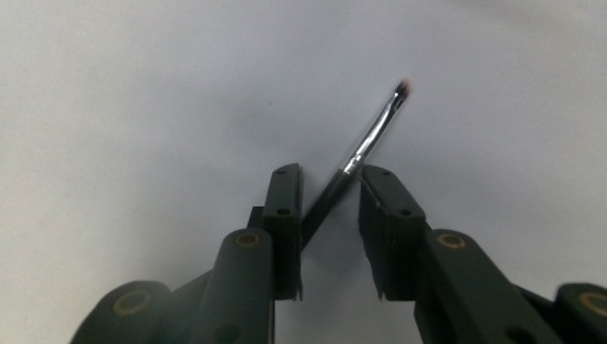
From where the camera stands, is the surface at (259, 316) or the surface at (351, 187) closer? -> surface at (259, 316)
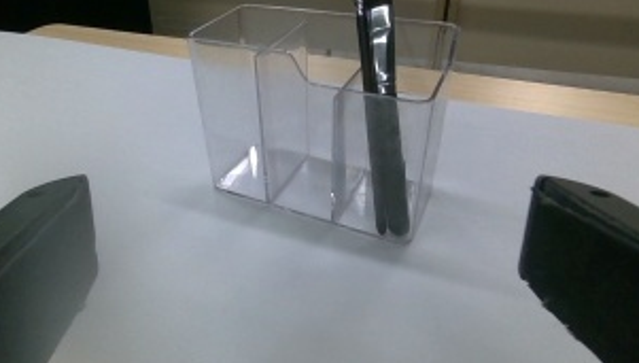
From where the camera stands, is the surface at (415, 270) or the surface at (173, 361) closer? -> surface at (173, 361)
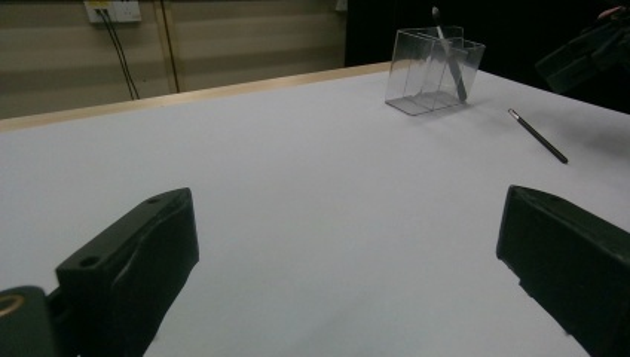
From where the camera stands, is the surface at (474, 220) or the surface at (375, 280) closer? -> surface at (375, 280)
